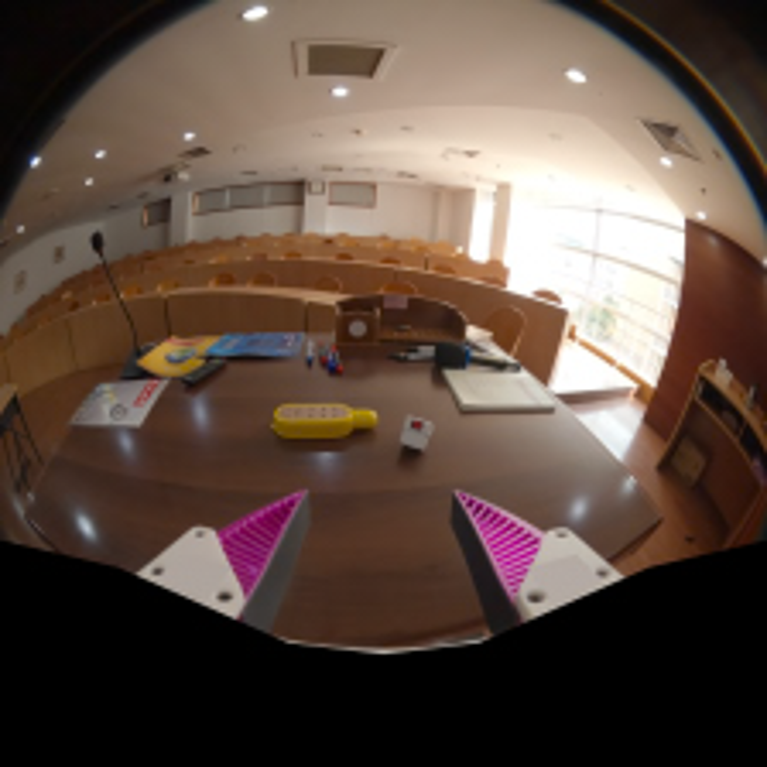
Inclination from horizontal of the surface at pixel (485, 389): 1 deg
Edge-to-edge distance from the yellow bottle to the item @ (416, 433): 6.1 centimeters
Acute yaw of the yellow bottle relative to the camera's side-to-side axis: 9 deg
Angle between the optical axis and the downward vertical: 62 deg
